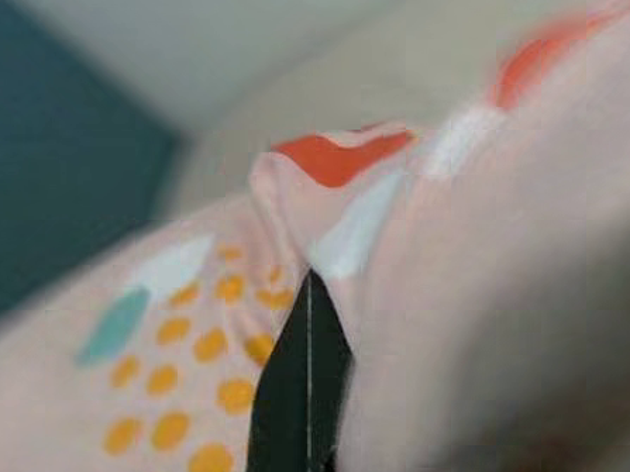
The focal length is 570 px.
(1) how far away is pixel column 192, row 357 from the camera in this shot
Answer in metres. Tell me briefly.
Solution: About 0.113 m.
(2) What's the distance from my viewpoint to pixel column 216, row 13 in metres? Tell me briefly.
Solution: Maybe 0.860 m.
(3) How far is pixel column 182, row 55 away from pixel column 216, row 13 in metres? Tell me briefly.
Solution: Estimated: 0.100 m.
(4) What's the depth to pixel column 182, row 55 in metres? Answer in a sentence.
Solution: It's roughly 0.918 m from the lens.
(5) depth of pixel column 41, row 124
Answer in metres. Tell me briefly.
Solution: 0.977 m, roughly.
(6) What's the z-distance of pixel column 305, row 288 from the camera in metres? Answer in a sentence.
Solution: It's about 0.077 m away.
